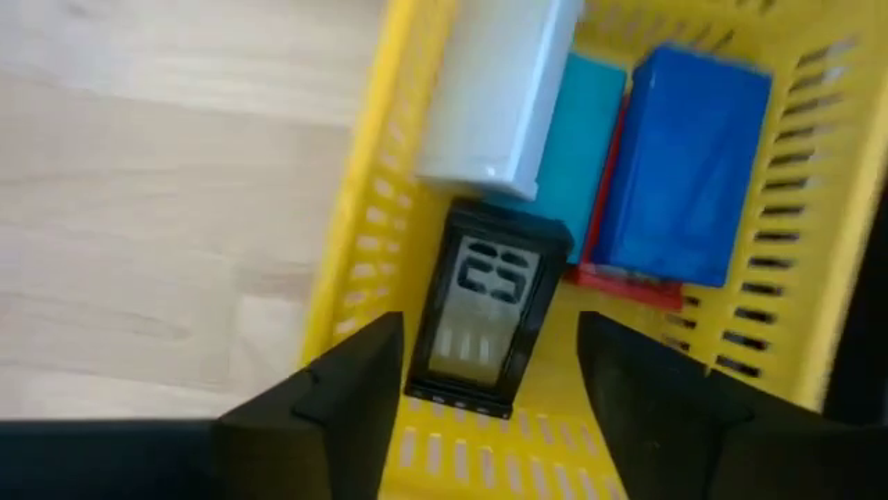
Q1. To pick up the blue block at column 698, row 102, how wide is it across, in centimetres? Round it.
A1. Approximately 4 centimetres.

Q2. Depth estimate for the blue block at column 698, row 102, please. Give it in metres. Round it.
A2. Approximately 0.12 metres.

